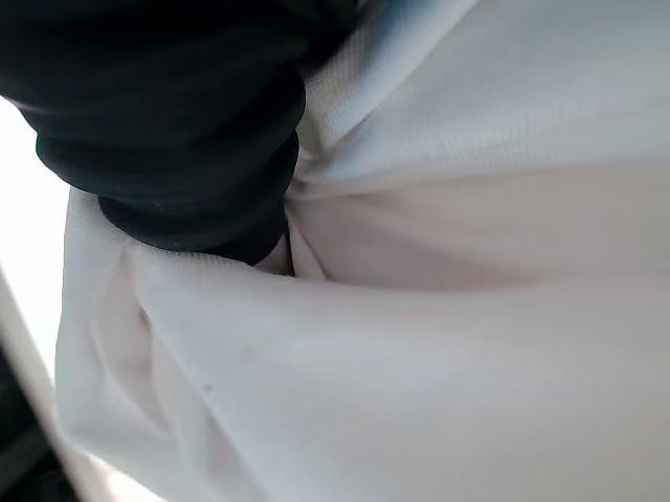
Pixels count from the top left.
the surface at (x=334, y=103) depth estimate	6 cm
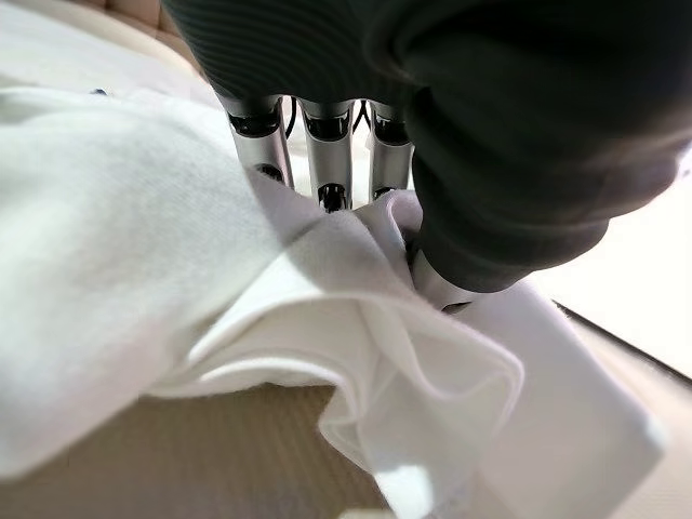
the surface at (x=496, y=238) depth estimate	6 cm
